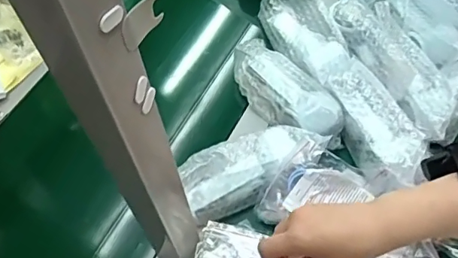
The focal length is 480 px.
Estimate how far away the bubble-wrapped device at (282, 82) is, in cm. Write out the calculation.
Endpoints: (234, 51), (339, 133)
Real span ~ 17.8 cm
Span in the image = sqrt((339 - 234)**2 + (133 - 51)**2) = 133 px
Distance from the camera = focal length * real span / span in the image = 480 * 17.8 / 133 = 64.2 cm
